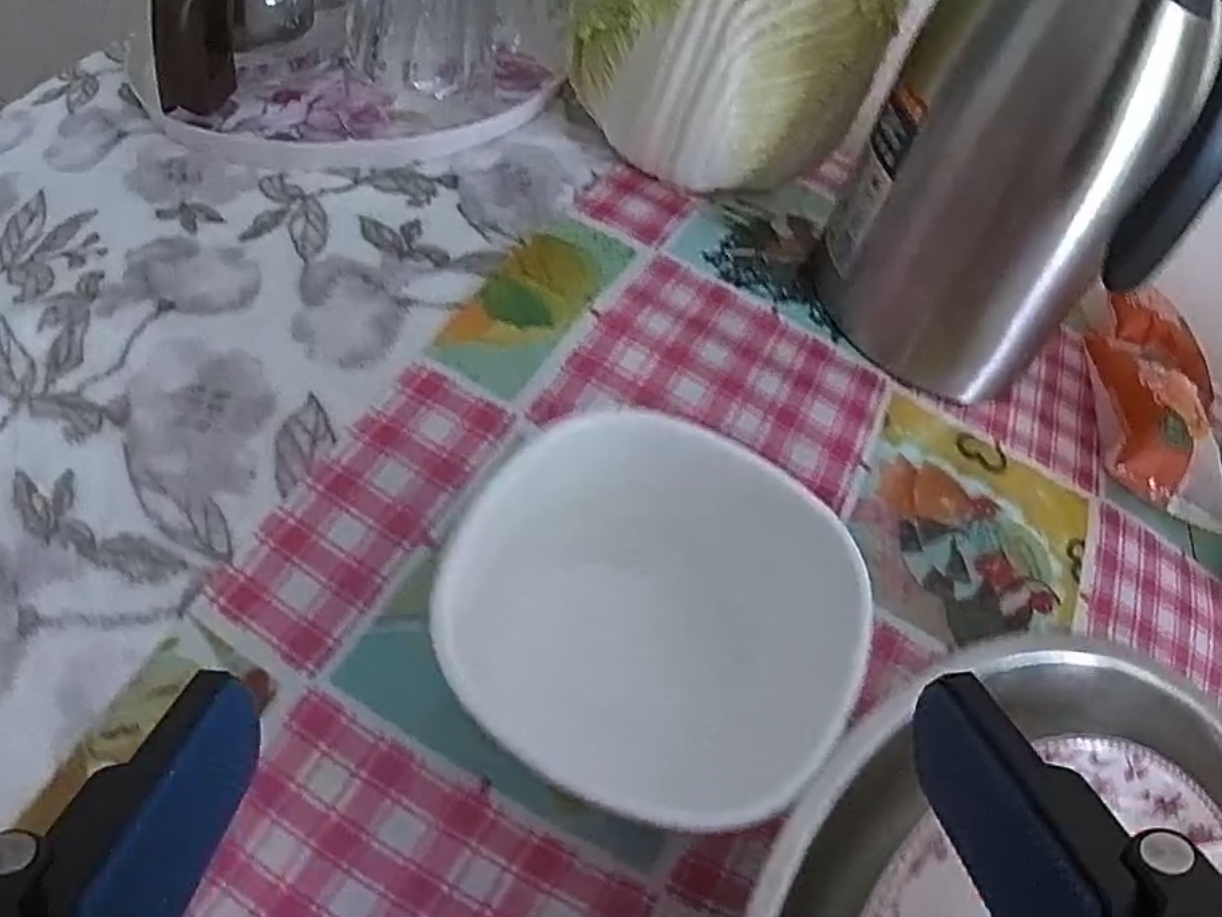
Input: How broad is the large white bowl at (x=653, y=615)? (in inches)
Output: 4.4 inches
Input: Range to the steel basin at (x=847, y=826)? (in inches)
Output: 7.1 inches
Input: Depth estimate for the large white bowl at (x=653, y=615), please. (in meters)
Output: 0.266 meters
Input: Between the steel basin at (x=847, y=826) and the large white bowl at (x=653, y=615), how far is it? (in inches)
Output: 4.0 inches
